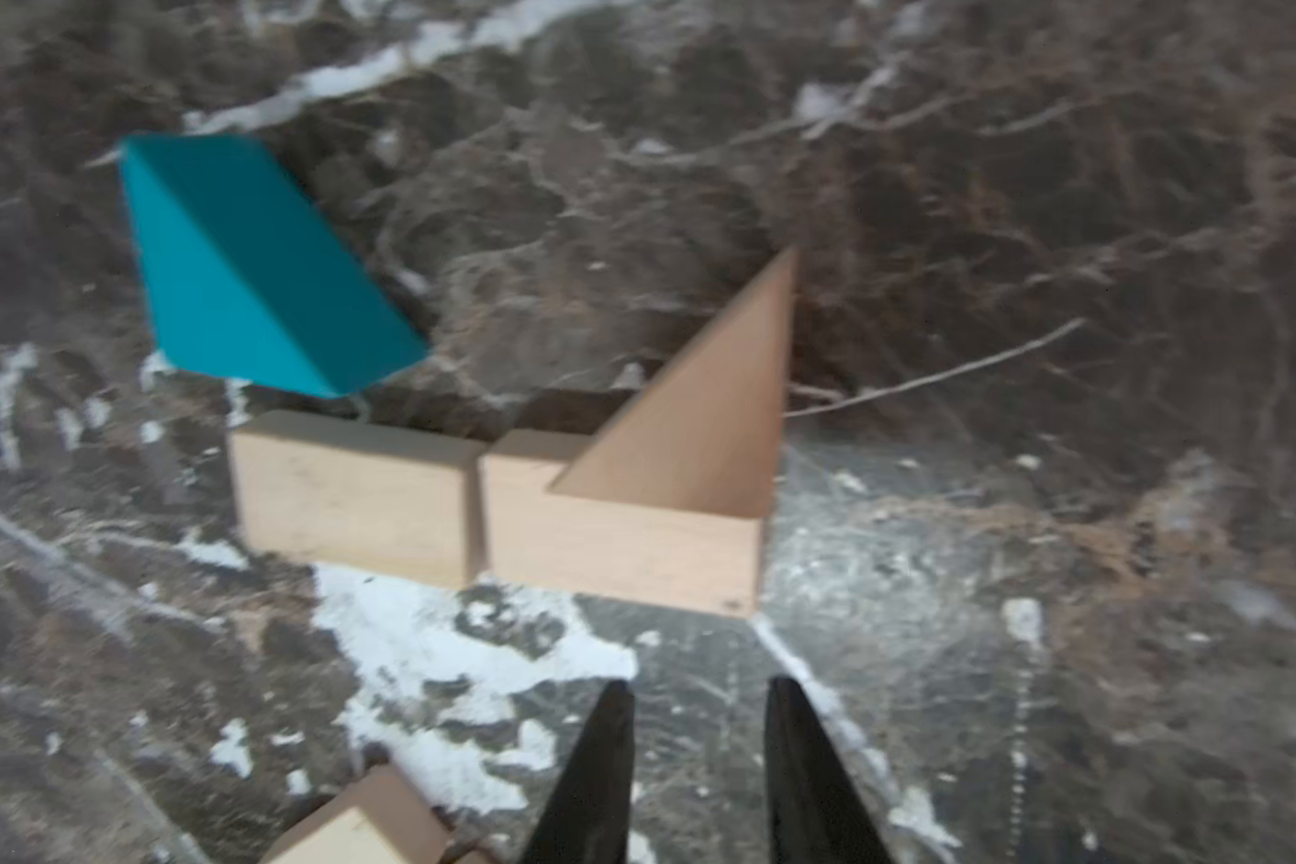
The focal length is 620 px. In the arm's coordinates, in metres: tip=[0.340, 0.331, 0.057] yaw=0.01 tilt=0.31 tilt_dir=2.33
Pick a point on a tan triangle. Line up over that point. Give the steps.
Tan triangle: pixel (696, 402)
Going straight down, the gripper lands at: (733, 590)
Gap right in the image ≈ -0.005 m
Gap up in the image ≈ 0.042 m
Image right, in the arm's axes = (cos(yaw), sin(yaw)) = (cos(0.01), sin(0.01)) = (1.000, 0.010)
Image up, in the arm's axes = (-sin(yaw), cos(yaw)) = (-0.010, 1.000)
Move = gap right · image right + gap up · image up = -0.005 · (1.000, 0.010) + 0.042 · (-0.010, 1.000) = (-0.005, 0.042) m
New position = tip + move = (0.340, 0.331) + (-0.005, 0.042) = (0.335, 0.373) m
Distance to move = √((-0.005)² + 0.042²) = 0.042 m
Lined up before the move (within 0.02 m)? 0.042 ≥ 0.02, so no
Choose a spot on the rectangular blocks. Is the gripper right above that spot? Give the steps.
Rectangular blocks: pixel (355, 507)
Going straight down, the gripper lands at: (733, 590)
Gap right in the image ≈ -0.088 m
Gap up in the image ≈ 0.008 m
Image right, in the arm's axes = (cos(yaw), sin(yaw)) = (cos(0.01), sin(0.01)) = (1.000, 0.010)
Image up, in the arm's axes = (-sin(yaw), cos(yaw)) = (-0.010, 1.000)
Move = gap right · image right + gap up · image up = -0.088 · (1.000, 0.010) + 0.008 · (-0.010, 1.000) = (-0.088, 0.007) m
New position = tip + move = (0.340, 0.331) + (-0.088, 0.007) = (0.252, 0.338) m
Distance to move = √((-0.088)² + 0.007²) = 0.088 m
Lined up (within 0.02 m)? 0.088 ≥ 0.02, so no
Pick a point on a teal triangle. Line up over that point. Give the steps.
Teal triangle: pixel (251, 268)
Going straight down, the gripper lands at: (733, 590)
Gap right in the image ≈ -0.090 m
Gap up in the image ≈ 0.060 m
Image right, in the arm's axes = (cos(yaw), sin(yaw)) = (cos(0.01), sin(0.01)) = (1.000, 0.010)
Image up, in the arm's axes = (-sin(yaw), cos(yaw)) = (-0.010, 1.000)
Move = gap right · image right + gap up · image up = -0.090 · (1.000, 0.010) + 0.060 · (-0.010, 1.000) = (-0.091, 0.059) m
New position = tip + move = (0.340, 0.331) + (-0.091, 0.059) = (0.249, 0.390) m
Distance to move = √((-0.091)² + 0.059²) = 0.108 m
Lined up before the move (within 0.02 m)? 0.108 ≥ 0.02, so no
